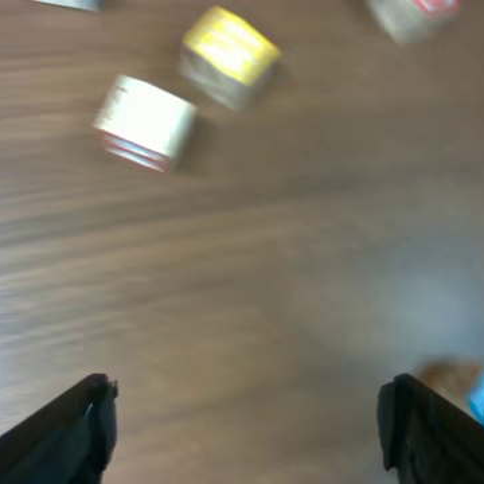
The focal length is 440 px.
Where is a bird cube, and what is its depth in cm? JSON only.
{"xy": [230, 54], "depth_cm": 22.1}
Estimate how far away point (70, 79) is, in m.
0.231
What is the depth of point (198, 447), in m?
0.215
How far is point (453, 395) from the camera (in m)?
0.234
